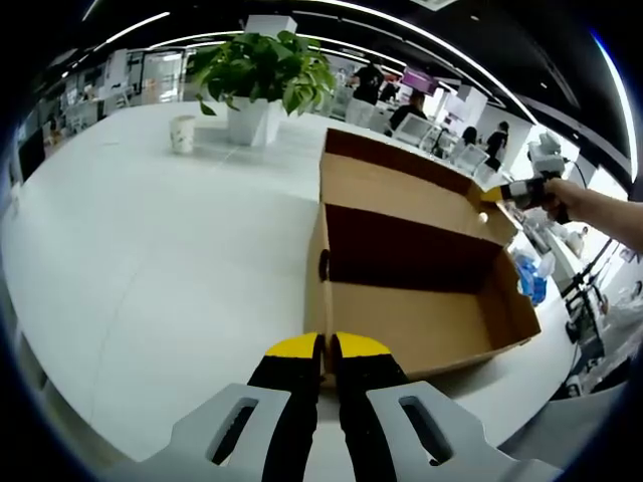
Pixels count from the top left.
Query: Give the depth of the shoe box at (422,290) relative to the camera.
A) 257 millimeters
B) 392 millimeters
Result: A
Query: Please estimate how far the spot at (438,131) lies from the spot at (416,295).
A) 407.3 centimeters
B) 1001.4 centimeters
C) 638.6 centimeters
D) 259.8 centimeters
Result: A
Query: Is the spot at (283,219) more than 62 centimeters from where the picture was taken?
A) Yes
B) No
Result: B
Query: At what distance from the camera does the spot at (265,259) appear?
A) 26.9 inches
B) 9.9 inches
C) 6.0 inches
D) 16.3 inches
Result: B
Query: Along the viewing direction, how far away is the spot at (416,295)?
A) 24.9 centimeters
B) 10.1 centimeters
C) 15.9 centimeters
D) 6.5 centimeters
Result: A
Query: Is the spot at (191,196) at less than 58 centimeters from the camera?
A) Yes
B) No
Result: A
